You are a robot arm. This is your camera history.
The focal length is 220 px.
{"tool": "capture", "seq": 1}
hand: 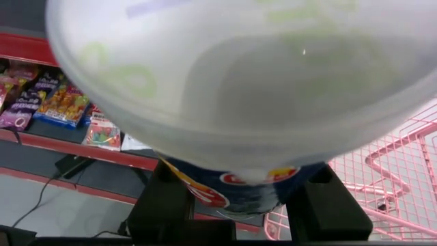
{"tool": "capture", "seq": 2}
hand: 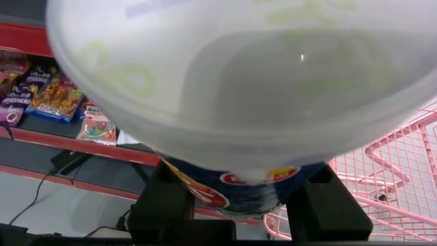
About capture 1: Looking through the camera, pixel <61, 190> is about 1.11 m away.
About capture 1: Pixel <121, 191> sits 1.02 m from the camera.
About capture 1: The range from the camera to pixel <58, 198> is 1.09 m.
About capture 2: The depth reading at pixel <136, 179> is 1.02 m.
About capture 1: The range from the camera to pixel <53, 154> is 1.09 m.
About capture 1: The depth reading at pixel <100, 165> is 1.08 m.
